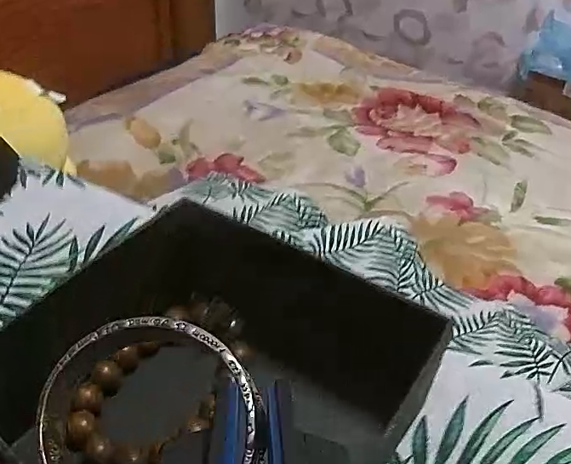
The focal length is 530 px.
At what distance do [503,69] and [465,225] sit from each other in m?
1.31

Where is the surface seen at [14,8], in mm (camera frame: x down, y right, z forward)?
(-439, -508, 841)

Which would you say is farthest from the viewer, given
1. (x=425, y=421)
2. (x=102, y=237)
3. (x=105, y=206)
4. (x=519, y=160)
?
(x=519, y=160)

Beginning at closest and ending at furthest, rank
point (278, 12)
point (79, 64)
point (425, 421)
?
point (425, 421) → point (79, 64) → point (278, 12)

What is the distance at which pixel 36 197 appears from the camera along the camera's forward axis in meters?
0.33

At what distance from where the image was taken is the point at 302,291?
0.670 feet

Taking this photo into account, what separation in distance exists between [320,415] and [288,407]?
0.335ft

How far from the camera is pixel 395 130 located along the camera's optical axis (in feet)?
3.37

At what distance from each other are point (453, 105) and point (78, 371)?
113.8cm

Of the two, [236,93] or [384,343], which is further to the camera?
[236,93]

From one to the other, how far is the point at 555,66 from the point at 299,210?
136.2 centimetres

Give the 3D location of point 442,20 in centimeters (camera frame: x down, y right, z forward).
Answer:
(-80.1, 59.7, 181.4)

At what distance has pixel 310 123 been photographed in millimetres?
1029

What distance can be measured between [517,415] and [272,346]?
11.2 cm

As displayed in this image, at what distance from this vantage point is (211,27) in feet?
7.25

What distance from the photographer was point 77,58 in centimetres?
103.5

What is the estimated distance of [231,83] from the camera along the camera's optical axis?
3.616 ft

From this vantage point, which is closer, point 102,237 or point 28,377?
point 28,377

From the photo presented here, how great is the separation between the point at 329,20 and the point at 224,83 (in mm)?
1131

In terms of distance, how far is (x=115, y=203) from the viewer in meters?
0.32

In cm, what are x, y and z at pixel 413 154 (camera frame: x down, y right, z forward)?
(-14.5, 23.9, 94.9)

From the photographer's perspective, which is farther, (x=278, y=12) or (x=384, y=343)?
(x=278, y=12)

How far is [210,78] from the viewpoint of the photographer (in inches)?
43.01
